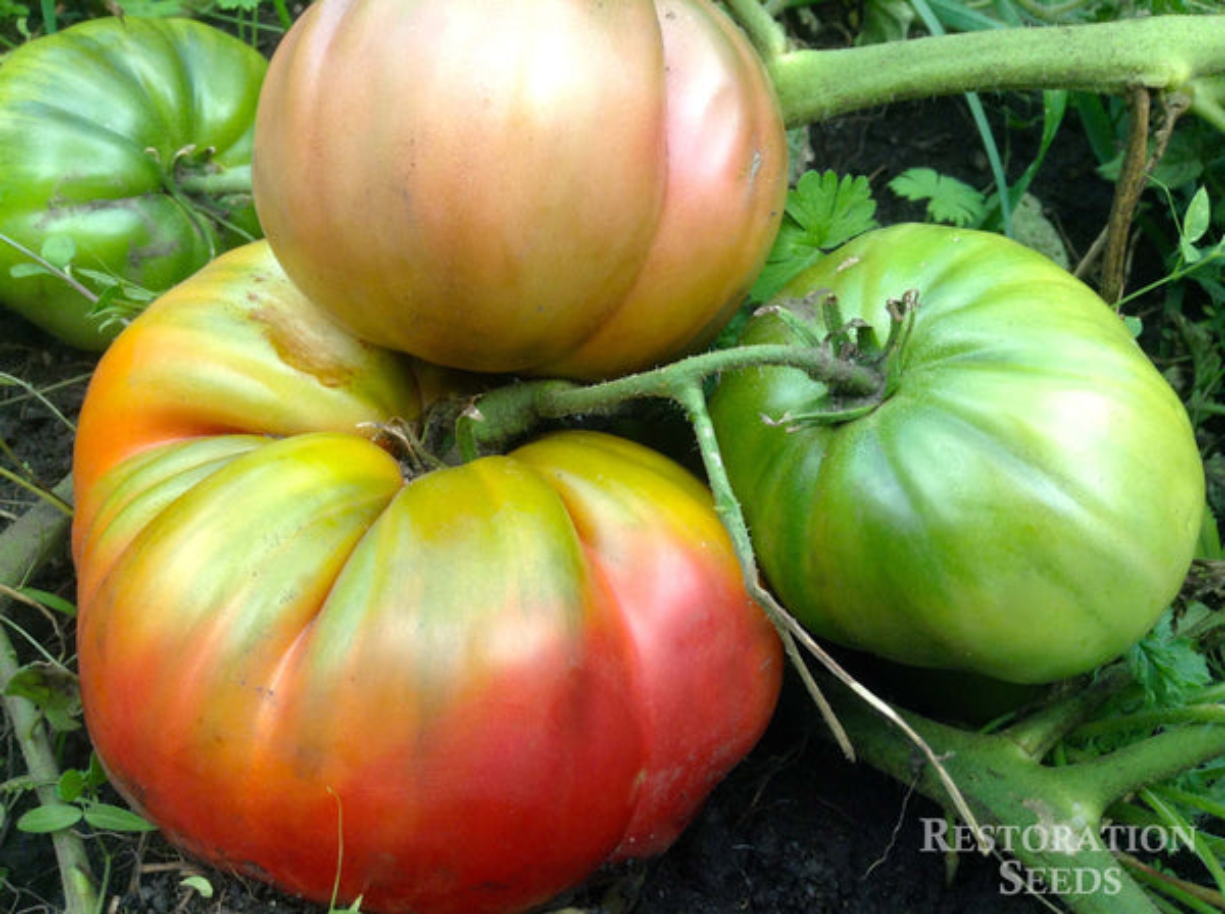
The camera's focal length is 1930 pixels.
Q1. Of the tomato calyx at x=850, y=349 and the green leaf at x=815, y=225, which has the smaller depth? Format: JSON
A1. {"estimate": "tomato calyx"}

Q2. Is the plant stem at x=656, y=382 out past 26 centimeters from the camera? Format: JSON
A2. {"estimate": true}

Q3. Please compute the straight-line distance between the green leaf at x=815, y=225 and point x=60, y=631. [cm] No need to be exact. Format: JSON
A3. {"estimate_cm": 20}

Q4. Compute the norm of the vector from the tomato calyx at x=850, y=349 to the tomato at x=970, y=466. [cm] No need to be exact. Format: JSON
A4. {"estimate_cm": 4}

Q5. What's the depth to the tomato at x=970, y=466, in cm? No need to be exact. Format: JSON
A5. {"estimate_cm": 36}

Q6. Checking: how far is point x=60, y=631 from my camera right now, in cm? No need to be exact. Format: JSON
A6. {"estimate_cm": 45}

